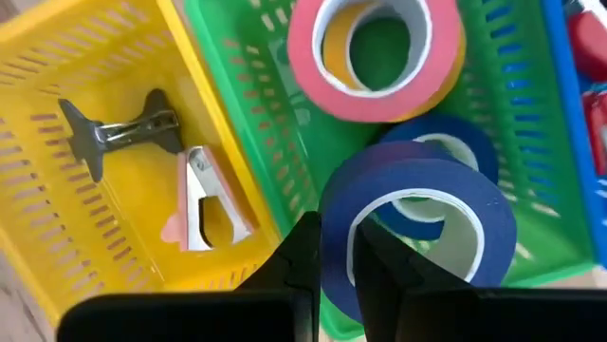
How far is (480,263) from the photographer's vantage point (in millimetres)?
91

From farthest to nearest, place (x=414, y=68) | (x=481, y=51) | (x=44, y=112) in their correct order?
(x=44, y=112), (x=481, y=51), (x=414, y=68)

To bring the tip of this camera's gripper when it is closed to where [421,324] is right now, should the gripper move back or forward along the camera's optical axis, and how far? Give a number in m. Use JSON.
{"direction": "back", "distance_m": 0.056}

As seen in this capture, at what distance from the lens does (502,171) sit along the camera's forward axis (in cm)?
14.6

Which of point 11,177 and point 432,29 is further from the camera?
point 11,177

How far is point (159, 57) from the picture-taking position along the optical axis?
0.160 metres

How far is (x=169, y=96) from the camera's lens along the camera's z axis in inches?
6.56

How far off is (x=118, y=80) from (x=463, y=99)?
0.181m

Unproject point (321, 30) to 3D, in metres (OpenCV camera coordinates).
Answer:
(0.005, -0.053, 0.115)

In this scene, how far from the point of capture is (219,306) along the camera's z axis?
0.036 meters

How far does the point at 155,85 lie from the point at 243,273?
0.114 metres

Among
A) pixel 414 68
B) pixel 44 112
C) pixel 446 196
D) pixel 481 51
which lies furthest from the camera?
pixel 44 112

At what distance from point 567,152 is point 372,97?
7.2cm

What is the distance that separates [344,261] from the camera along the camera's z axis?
9.4 cm

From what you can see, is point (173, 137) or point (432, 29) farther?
point (173, 137)

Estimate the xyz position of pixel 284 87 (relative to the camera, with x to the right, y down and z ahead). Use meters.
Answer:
(-0.013, -0.043, 0.159)

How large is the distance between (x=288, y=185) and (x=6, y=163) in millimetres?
132

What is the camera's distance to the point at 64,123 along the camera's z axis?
0.168m

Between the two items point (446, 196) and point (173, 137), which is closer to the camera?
point (446, 196)

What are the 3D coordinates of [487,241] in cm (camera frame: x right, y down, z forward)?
(5.3, 2.1, 9.1)

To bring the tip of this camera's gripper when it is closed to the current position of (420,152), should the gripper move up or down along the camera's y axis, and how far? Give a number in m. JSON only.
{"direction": "up", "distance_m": 0.024}

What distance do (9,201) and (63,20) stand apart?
0.282 ft

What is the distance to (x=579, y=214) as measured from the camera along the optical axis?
0.114m

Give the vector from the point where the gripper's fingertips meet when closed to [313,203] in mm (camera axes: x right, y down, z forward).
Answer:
(-8, -2, 52)

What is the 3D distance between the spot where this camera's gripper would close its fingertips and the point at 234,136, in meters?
0.050

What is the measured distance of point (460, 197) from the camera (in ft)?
0.287

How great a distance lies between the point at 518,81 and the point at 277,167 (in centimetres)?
10.1
